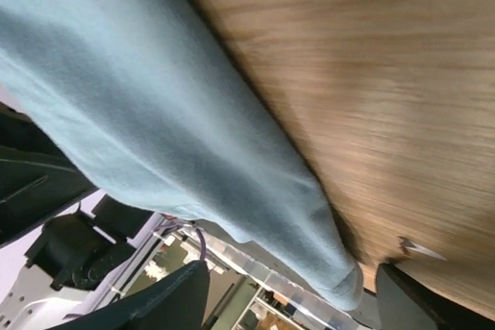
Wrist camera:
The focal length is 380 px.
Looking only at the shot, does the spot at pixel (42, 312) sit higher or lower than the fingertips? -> lower
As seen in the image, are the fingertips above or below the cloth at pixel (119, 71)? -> below
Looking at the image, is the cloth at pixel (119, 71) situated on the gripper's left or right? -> left
